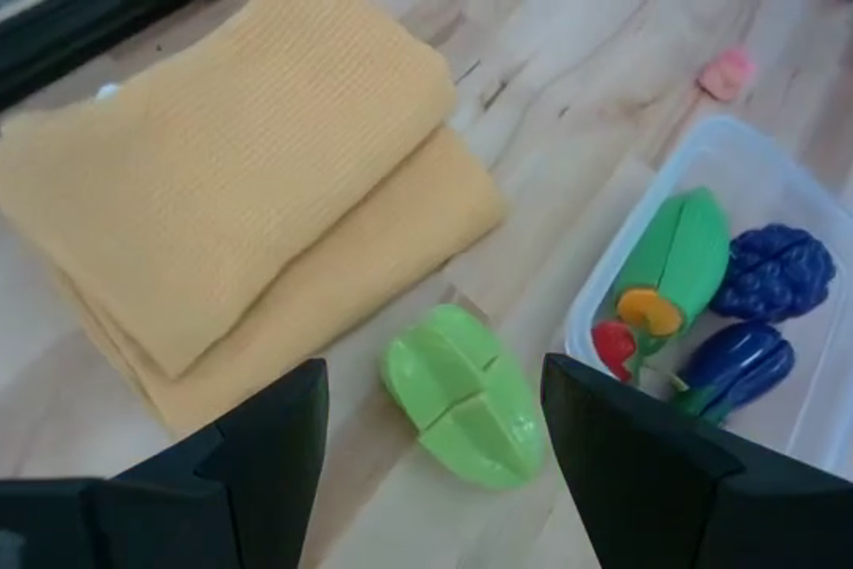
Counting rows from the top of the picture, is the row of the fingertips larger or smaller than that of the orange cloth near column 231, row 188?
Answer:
Larger
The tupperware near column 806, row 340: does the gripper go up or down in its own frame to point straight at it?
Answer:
Down
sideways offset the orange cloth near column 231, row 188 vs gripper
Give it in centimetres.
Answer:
7 centimetres left
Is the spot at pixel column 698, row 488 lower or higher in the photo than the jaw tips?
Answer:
Lower
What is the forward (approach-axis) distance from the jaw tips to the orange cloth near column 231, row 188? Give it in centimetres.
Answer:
~10 centimetres
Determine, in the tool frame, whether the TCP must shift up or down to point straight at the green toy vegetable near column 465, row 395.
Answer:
Down
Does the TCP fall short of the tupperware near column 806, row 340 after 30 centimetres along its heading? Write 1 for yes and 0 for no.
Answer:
0
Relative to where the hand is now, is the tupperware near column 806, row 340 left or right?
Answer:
Right
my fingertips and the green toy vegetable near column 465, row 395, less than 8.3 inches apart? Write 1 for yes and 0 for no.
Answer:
1
